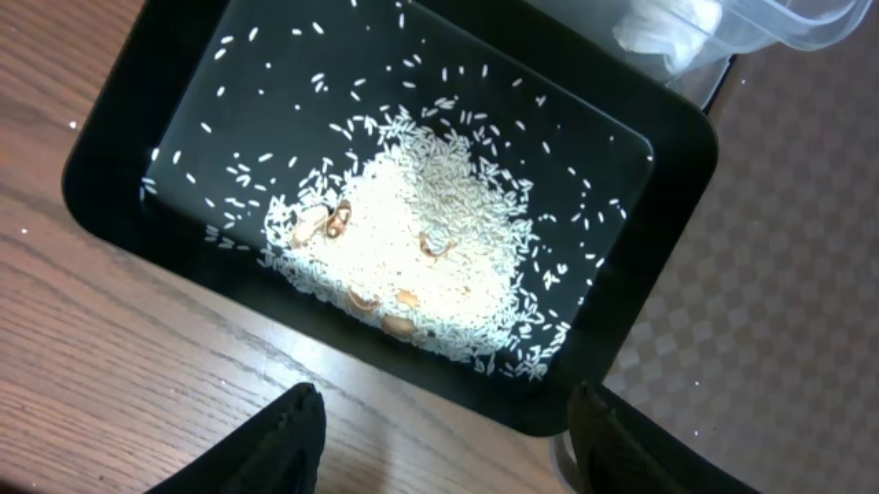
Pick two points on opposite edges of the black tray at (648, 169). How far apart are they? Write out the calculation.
True size: about 27.4 cm
Edge pixels: (130, 35), (654, 281)
Size in pixels = sqrt((654 - 130)^2 + (281 - 35)^2) = 579 px
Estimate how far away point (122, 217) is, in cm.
21.9
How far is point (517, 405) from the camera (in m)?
0.25
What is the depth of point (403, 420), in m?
0.26
